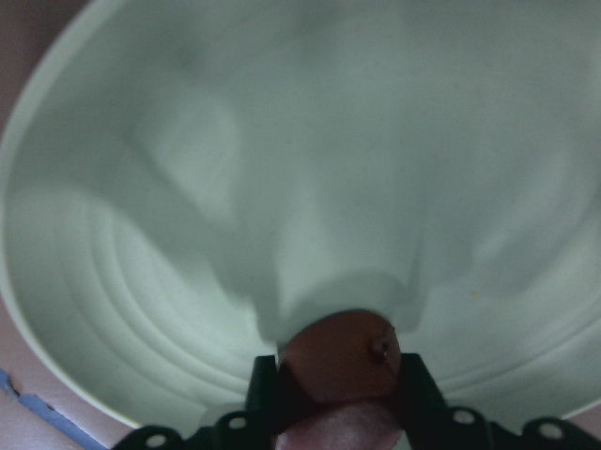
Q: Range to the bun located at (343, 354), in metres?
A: 0.137 m
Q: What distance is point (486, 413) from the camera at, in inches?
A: 7.0 in
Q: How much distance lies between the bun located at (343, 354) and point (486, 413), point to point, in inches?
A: 3.3 in
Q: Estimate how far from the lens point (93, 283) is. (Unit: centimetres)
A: 11.7 cm
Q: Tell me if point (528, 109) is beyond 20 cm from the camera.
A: no
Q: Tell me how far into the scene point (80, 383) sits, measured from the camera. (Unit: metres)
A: 0.126 m
